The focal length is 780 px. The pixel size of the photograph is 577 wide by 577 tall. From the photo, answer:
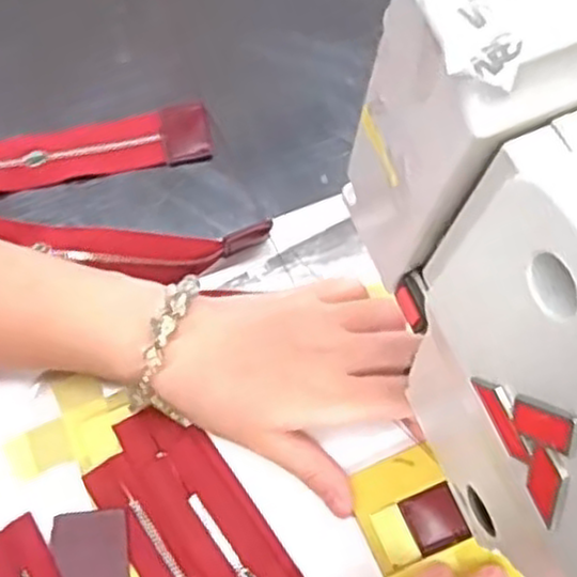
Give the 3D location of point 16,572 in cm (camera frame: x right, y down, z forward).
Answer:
(-13.0, 13.5, 36.1)

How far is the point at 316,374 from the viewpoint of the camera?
35.0cm

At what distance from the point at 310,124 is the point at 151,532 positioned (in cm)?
23.2

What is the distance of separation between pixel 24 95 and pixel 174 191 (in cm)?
11.4

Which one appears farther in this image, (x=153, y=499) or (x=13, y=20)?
(x=13, y=20)

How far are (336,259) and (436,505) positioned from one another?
0.13m

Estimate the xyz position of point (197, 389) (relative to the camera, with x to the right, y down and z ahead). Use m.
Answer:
(-0.041, 0.045, 0.345)

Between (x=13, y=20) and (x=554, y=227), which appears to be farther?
(x=13, y=20)

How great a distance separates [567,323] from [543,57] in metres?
0.06

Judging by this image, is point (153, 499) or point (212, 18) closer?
point (153, 499)

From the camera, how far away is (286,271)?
41.0cm

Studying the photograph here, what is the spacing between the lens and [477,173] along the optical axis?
185mm

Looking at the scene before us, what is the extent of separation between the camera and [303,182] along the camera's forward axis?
426 millimetres

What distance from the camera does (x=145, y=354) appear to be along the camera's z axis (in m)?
0.34

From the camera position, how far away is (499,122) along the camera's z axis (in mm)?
170

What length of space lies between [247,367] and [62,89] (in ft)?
0.70

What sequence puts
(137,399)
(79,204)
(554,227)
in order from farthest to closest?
(79,204), (137,399), (554,227)

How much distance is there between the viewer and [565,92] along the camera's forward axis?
172mm

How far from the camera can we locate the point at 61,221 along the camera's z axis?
419mm

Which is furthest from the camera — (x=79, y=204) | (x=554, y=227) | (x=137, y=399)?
(x=79, y=204)

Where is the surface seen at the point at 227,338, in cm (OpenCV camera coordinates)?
(-2.9, 2.2, 35.1)

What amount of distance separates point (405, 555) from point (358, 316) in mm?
112

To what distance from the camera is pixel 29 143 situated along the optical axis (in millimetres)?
427
